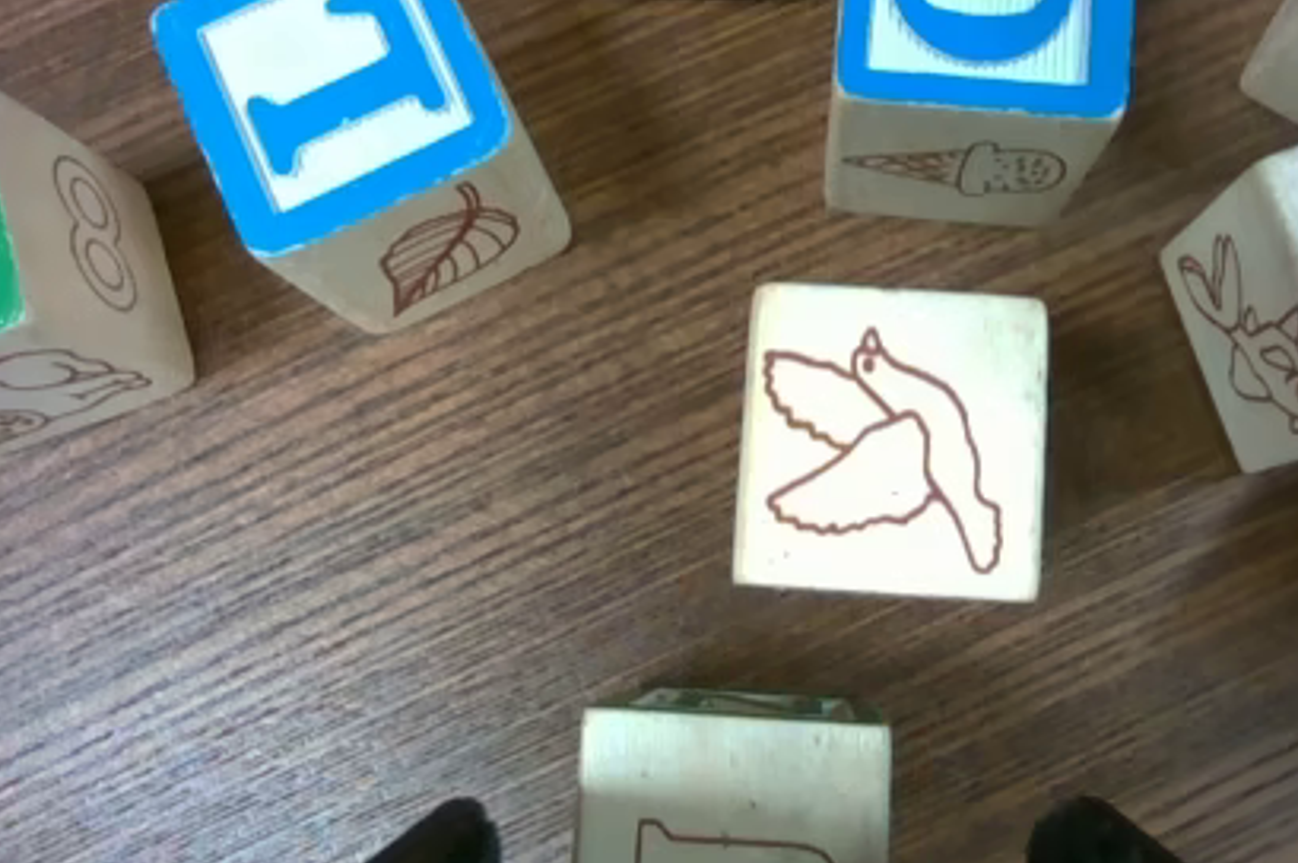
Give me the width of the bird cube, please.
29 mm
